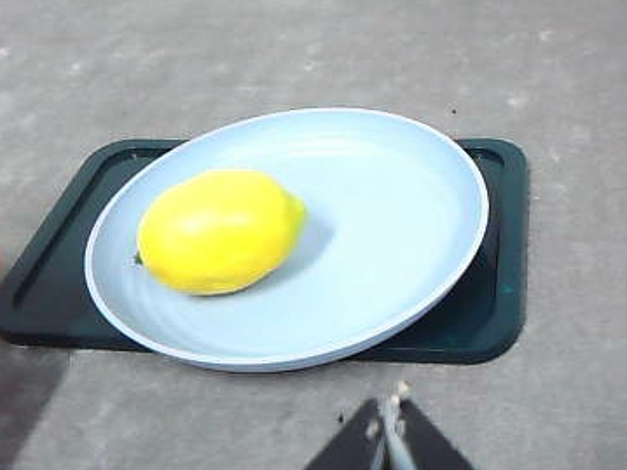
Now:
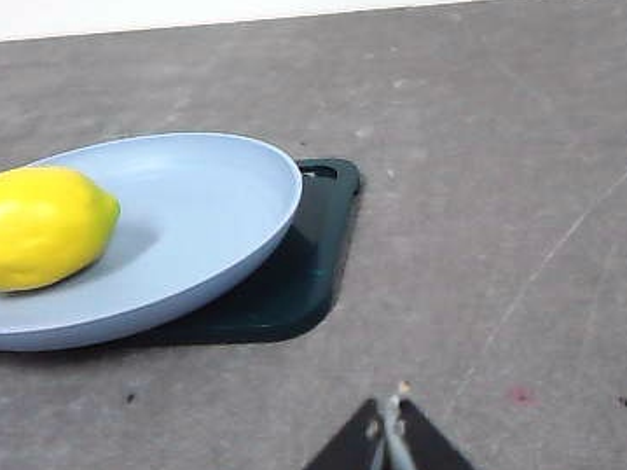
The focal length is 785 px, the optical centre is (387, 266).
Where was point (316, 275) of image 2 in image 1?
[505, 291]
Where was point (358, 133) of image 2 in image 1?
[512, 101]
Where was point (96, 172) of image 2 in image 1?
[257, 148]
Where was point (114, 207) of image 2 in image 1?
[303, 213]
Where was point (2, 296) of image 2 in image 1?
[197, 298]
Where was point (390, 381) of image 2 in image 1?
[596, 421]
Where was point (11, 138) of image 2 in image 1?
[145, 85]
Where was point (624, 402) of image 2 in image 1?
out of view
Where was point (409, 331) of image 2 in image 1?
[608, 362]
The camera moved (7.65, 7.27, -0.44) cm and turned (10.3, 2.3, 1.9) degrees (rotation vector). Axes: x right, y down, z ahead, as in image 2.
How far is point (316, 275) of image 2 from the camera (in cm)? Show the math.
Match in image 1: (505, 291)
Lens distortion: small
With the camera's turn undone = (505, 291) rotated by (-10.3, -2.3, -1.9) degrees = (478, 431)
Shift in x = 478 - 316 = 162 px
Pixels from centre = 478 - 387 = 91 px
Depth = (focal length * move right - pixels from centre * move ahead) / shift = (785 * 7.65 - 91 * (-0.44)) / 162 = (6005.25 - (-40.04)) / 162 = 6045.29 / 162 = 37.3 cm
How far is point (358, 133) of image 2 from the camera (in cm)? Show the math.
Match in image 1: (512, 101)
Lens distortion: small
With the camera's turn undone = (512, 101) rotated by (-10.3, -2.3, -1.9) degrees = (474, 242)
Shift in x = 474 - 358 = 116 px
Pixels from centre = 474 - 387 = 87 px
Depth = (focal length * move right - pixels from centre * move ahead) / shift = (785 * 7.65 - 87 * (-0.44)) / 116 = (6005.25 - (-38.28)) / 116 = 6043.53 / 116 = 52.1 cm
